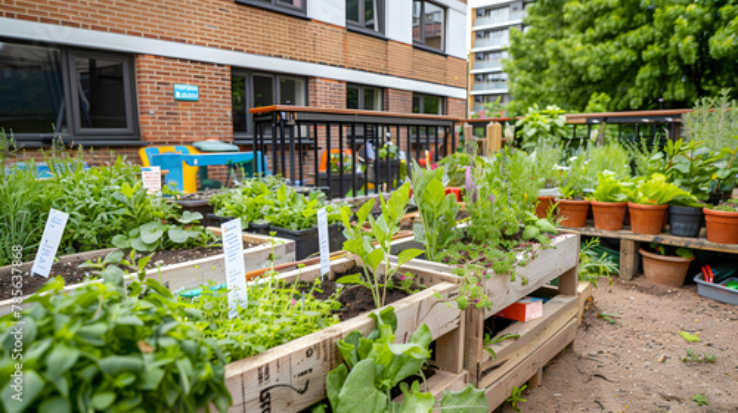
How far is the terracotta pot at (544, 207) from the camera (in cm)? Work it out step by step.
Endpoints: (545, 196), (545, 217)
Physical size ≈ 18.1 cm
Size in pixels = 217 - 196 = 21 px
Focal length ≈ 460 px
Distance = focal length · physical size / size in pixels = 460 · 18.1 / 21 = 396.5 cm
